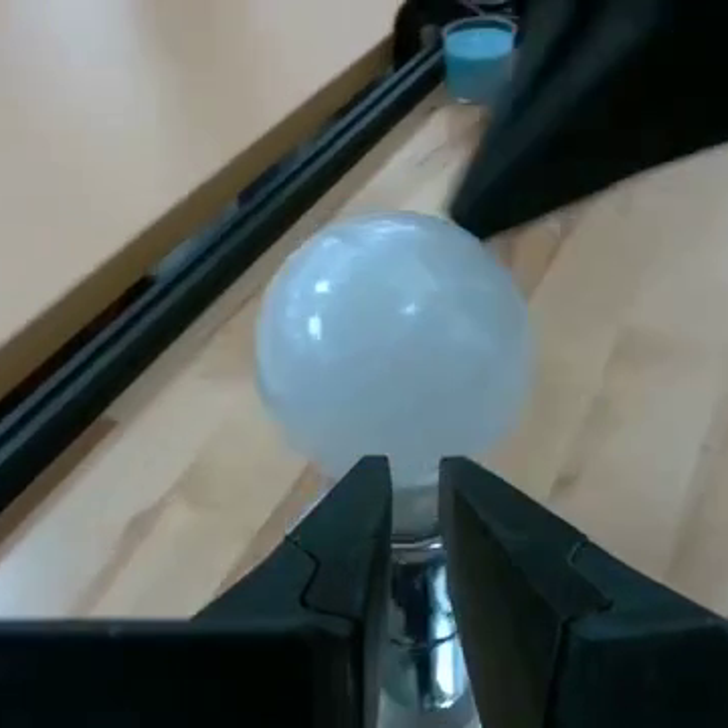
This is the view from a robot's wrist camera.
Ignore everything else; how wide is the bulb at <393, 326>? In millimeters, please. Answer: 55 mm
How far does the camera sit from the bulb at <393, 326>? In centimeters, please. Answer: 12 cm
